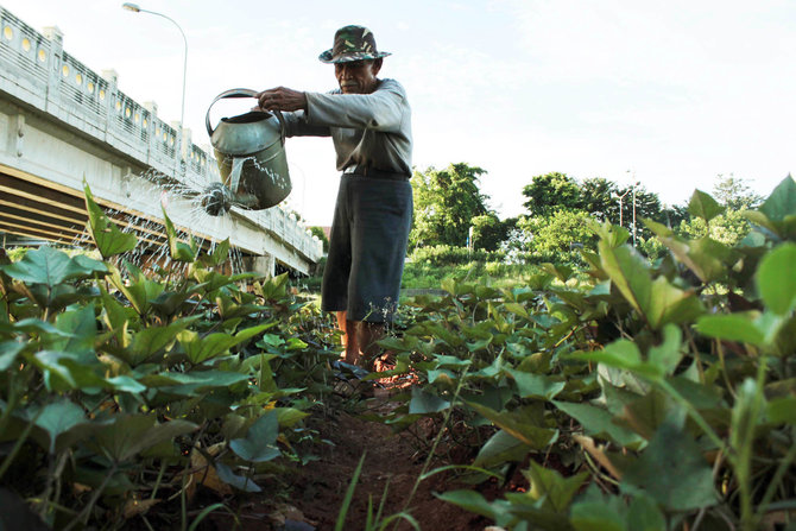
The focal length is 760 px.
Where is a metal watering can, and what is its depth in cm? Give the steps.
Pixel: (247, 159)
Endpoints: (245, 208), (250, 89)
Size in pixels = sqrt((250 - 245)^2 + (208 - 89)^2) = 119 px
True size: about 53.8 cm
Distance from the camera = focal length * true size / size in pixels = 760 * 53.8 / 119 = 343.6 cm
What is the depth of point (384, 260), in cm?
380.5
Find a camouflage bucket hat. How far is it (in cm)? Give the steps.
Pixel: (352, 46)
Endpoints: (318, 56), (389, 52)
Size in pixels = sqrt((389 - 318)^2 + (56 - 52)^2) = 71 px
True size: about 34.3 cm
Distance from the camera = focal length * true size / size in pixels = 760 * 34.3 / 71 = 367.2 cm
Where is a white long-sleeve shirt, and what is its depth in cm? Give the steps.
Pixel: (360, 126)
Endpoints: (285, 113), (411, 138)
Size in pixels = sqrt((411 - 285)^2 + (138 - 113)^2) = 128 px
True size: about 61.8 cm
Distance from the camera = focal length * true size / size in pixels = 760 * 61.8 / 128 = 366.9 cm
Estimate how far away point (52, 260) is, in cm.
170.5
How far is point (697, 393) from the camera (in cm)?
139.7
